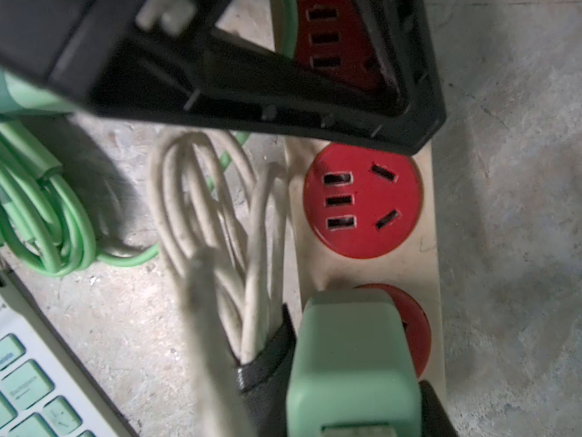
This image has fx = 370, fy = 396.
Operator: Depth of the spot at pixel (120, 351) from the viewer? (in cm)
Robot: 16.4cm.
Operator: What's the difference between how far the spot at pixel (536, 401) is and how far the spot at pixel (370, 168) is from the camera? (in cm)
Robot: 4.0cm.
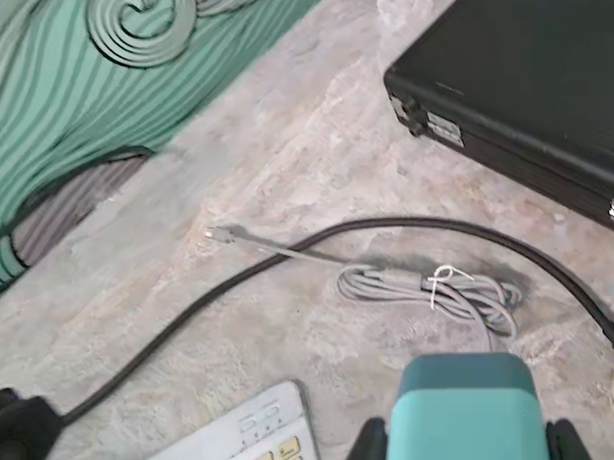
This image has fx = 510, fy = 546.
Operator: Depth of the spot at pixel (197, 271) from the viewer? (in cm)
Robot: 46.3cm.
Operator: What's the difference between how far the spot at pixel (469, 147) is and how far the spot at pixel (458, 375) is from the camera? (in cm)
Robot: 29.8cm.
